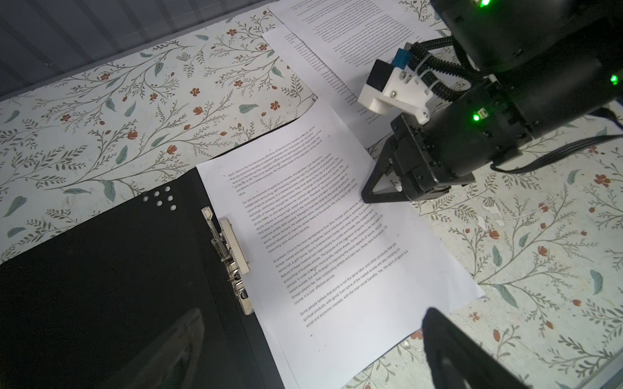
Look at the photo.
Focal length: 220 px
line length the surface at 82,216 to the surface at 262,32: 41.0cm
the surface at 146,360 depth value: 6.6cm
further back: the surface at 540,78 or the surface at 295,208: the surface at 295,208
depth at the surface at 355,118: 35.2cm
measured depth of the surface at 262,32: 42.9cm
